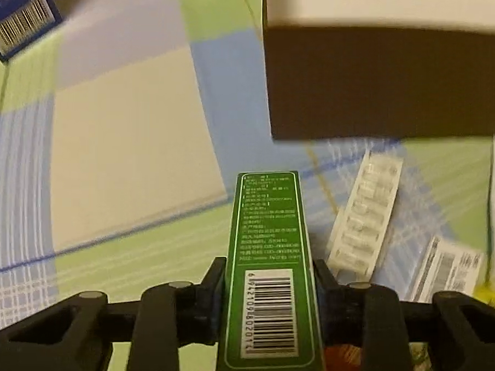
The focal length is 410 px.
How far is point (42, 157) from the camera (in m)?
0.337
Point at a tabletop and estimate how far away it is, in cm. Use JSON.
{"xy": [116, 127], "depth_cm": 34.9}
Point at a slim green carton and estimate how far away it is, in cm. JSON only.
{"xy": [270, 260], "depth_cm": 12.5}
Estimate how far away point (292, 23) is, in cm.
22.3
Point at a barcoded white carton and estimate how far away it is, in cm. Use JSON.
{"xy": [445, 270], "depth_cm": 24.6}
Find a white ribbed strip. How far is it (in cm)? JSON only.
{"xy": [362, 221], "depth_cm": 25.0}
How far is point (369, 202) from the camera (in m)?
0.257
